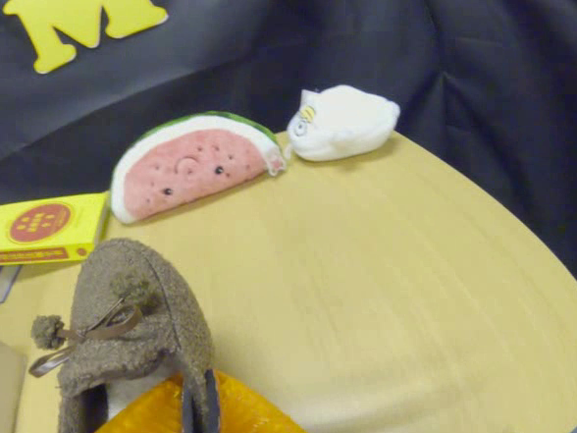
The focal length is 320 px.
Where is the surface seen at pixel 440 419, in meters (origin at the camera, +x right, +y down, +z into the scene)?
(0.144, 0.184, 0.184)

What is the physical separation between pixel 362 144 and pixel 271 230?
0.762ft

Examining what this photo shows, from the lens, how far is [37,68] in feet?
1.674

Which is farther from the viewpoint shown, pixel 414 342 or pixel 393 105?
pixel 393 105

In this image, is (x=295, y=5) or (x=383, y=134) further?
(x=295, y=5)

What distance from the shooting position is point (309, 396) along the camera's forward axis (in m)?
0.230

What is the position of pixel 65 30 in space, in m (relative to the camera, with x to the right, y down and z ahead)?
(-0.492, -0.544, 0.487)

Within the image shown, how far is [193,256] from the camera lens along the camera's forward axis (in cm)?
40.9

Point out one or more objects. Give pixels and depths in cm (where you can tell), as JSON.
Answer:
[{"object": "shoe", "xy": [135, 321]}, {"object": "yellow carton", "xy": [40, 231], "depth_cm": 41.8}, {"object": "white plush", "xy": [341, 123], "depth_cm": 49.7}, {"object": "watermelon toy", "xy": [192, 165], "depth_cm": 47.7}]

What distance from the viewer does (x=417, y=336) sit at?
10.29 inches

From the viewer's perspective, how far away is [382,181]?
1.583 feet

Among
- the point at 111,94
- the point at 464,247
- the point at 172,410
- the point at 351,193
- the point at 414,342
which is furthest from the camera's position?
the point at 111,94

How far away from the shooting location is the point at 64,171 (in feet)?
2.236

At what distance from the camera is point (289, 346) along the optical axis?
0.912 feet

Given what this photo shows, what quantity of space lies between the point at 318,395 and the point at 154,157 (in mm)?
438

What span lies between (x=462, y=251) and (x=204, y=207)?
1.285ft

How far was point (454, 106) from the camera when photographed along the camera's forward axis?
81.0 cm

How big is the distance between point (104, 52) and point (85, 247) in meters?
0.550
